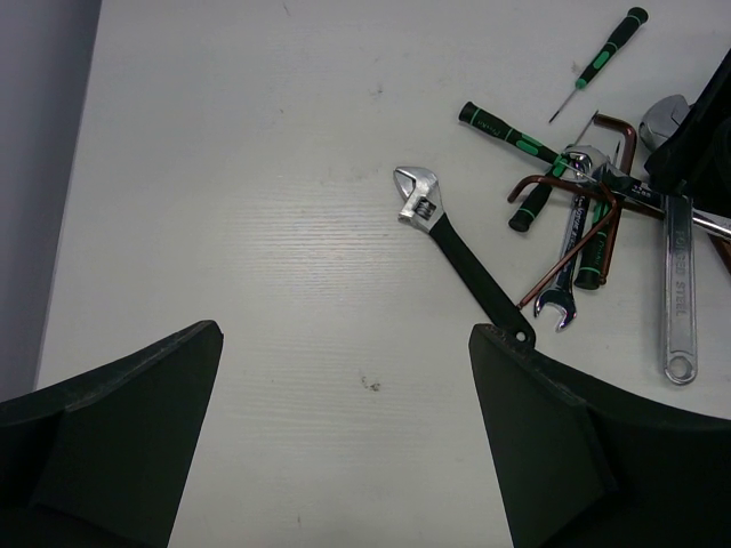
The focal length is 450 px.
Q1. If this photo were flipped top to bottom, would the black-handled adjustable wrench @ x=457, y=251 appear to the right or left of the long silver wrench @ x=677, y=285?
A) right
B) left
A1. B

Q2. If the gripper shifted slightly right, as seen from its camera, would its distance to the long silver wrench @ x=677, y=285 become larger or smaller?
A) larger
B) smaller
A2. B

